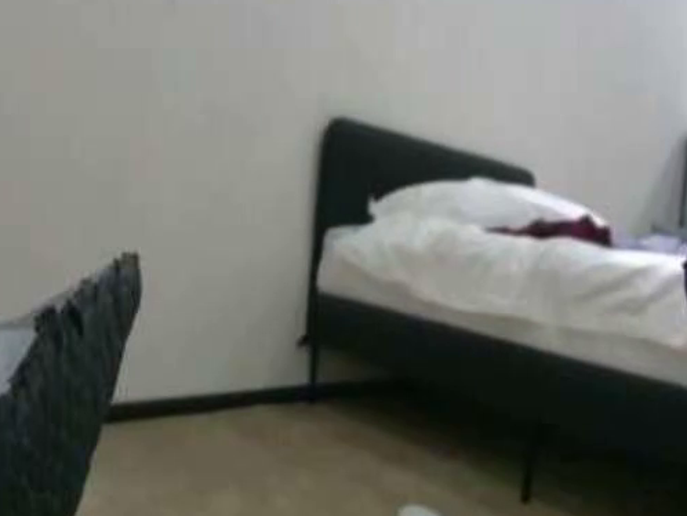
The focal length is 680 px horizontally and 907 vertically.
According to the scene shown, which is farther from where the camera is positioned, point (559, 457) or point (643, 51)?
point (643, 51)

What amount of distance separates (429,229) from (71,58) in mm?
1131

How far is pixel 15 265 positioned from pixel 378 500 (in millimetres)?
1093

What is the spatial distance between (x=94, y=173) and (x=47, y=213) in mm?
158

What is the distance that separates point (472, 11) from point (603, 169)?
4.642ft

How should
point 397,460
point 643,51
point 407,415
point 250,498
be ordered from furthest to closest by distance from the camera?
point 643,51, point 407,415, point 397,460, point 250,498

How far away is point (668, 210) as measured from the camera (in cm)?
462.6

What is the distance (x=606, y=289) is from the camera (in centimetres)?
166.6

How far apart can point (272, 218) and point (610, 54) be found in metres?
2.52

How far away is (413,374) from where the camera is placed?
217.3 centimetres

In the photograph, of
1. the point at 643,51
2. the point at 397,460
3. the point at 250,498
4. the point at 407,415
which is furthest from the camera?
the point at 643,51

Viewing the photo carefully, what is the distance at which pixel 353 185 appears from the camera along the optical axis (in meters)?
2.60

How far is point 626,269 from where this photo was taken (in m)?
1.65

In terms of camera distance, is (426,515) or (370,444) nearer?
(426,515)

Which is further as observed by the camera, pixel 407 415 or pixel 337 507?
pixel 407 415

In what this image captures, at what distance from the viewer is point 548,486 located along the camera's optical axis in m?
1.98

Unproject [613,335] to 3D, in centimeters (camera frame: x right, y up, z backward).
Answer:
(67.1, -14.5, -164.0)

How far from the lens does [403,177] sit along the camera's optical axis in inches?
108.35

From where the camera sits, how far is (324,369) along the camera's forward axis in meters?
2.62

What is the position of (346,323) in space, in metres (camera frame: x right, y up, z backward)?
(0.016, -0.176, -2.396)

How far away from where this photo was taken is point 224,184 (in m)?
2.27

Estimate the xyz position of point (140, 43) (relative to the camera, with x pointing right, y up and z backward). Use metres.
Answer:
(-0.608, 0.483, -2.045)

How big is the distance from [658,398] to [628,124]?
290.4 cm
